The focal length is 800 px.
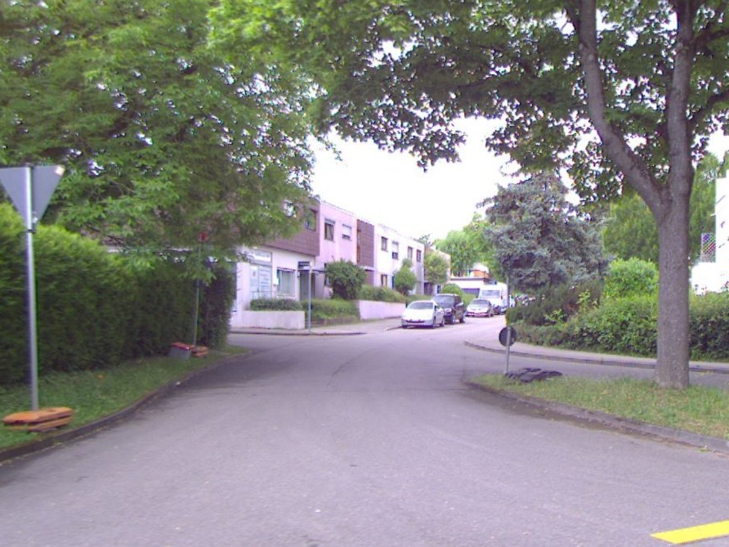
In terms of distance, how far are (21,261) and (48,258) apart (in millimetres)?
1354

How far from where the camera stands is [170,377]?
16.7m

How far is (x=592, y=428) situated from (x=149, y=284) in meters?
11.3

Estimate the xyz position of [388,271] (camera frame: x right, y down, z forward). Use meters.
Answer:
(1.96, -0.18, 63.00)

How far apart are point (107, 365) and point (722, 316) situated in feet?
48.7

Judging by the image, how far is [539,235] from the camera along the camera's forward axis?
2875 centimetres

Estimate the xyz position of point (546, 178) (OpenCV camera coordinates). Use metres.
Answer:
(6.62, -3.31, 28.95)

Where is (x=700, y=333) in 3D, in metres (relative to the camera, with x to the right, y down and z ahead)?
(9.09, 1.53, 21.01)

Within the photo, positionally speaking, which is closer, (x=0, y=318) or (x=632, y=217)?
(x=0, y=318)

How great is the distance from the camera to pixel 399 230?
66.5 metres

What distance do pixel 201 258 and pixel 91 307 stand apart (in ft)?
21.7

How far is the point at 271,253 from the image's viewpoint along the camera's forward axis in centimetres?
4163

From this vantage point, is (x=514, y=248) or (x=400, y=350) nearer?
(x=400, y=350)

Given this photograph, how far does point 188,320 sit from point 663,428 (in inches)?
574

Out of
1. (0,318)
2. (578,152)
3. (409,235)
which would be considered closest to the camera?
(0,318)

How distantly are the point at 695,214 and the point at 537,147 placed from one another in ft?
147

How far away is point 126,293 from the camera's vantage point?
16080 millimetres

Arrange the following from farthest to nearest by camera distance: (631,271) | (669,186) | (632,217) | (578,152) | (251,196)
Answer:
(632,217) → (631,271) → (251,196) → (578,152) → (669,186)

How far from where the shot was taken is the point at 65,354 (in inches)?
539

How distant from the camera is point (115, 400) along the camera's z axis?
12.2 m

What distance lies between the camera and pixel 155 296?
18510 millimetres

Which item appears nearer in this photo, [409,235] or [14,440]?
[14,440]

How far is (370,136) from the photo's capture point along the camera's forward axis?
17.2 meters
